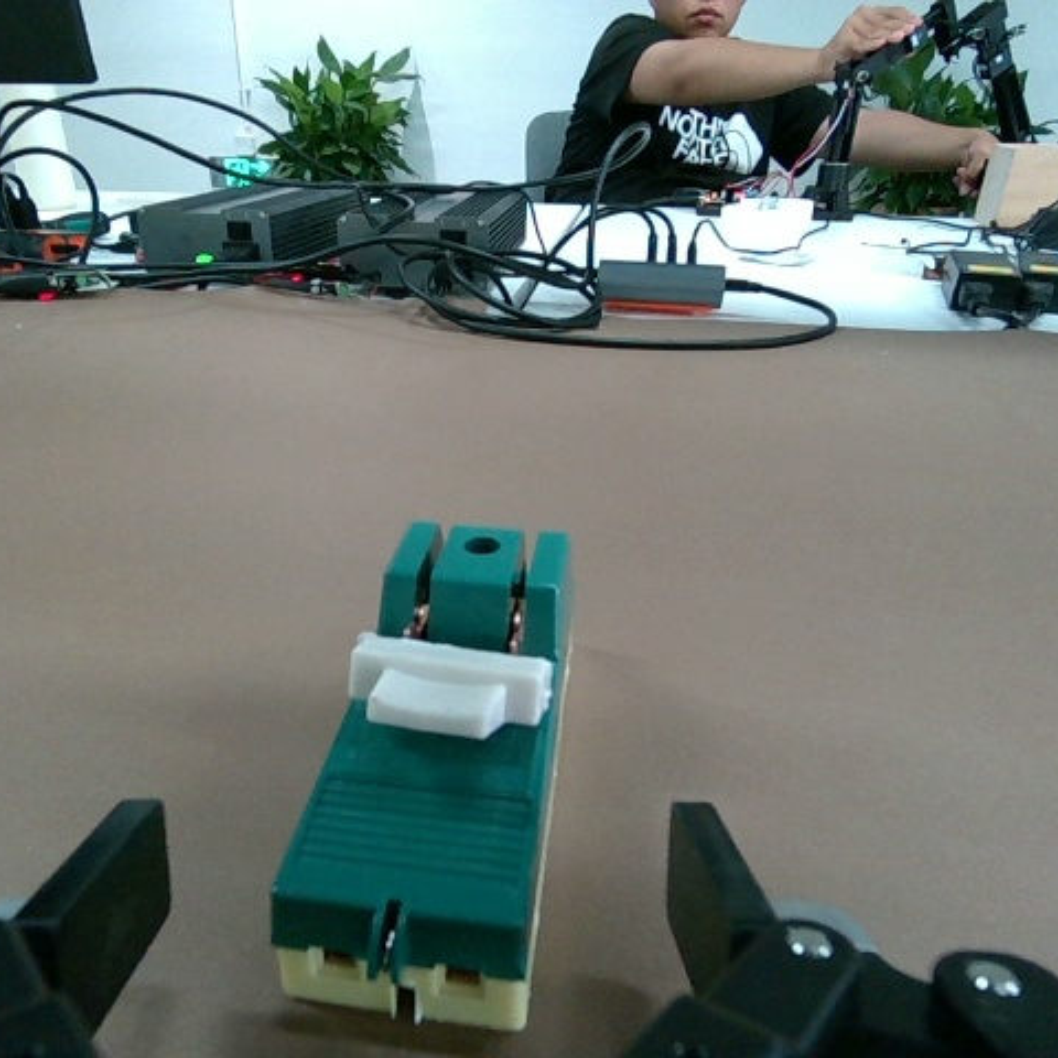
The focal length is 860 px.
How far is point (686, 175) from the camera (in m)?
1.560
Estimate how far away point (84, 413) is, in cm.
42.2
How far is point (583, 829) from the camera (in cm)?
18.8
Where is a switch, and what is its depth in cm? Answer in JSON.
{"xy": [428, 794], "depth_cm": 15.8}
